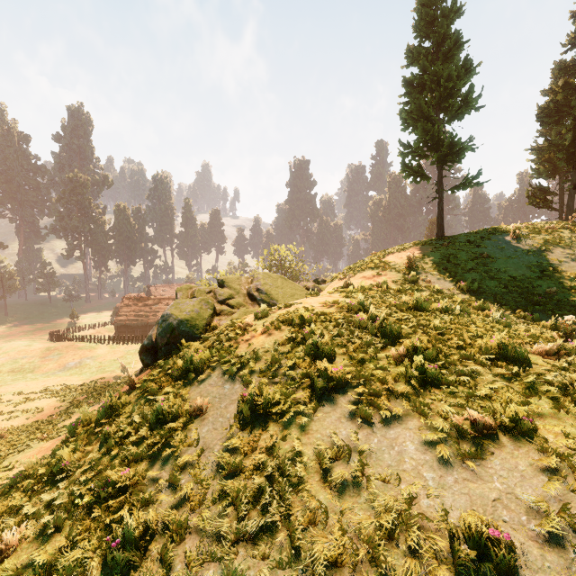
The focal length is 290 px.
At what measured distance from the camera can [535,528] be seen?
2.72m

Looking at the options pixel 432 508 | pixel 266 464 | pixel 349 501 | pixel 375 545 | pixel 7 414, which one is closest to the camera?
pixel 375 545

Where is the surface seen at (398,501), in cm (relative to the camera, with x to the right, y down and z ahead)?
(121, 234, 315)

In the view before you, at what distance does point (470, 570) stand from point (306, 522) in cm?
156

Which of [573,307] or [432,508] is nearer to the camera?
[432,508]

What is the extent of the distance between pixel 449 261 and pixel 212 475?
1440cm

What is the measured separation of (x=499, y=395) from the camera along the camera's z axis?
4297 mm

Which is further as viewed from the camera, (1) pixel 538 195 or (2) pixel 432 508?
(1) pixel 538 195

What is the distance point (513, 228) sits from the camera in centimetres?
1544

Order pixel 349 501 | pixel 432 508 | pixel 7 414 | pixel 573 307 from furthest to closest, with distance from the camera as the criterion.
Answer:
pixel 7 414, pixel 573 307, pixel 349 501, pixel 432 508

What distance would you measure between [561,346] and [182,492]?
724 cm

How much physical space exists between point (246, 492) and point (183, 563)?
0.92m

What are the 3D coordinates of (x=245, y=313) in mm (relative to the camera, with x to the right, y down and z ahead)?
(-1599, 960, 10773)

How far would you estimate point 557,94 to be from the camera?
19.9m

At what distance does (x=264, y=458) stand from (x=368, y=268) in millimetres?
12752

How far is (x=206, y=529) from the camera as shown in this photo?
3.45m

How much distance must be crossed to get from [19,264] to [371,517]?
10456 cm

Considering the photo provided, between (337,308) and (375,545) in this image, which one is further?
(337,308)

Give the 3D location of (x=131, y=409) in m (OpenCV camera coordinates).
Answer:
(-3.37, 2.63, 6.21)

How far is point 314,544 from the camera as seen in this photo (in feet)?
10.00

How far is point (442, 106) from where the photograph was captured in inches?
760

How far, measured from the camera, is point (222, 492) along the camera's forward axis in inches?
151

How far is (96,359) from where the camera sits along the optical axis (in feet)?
123
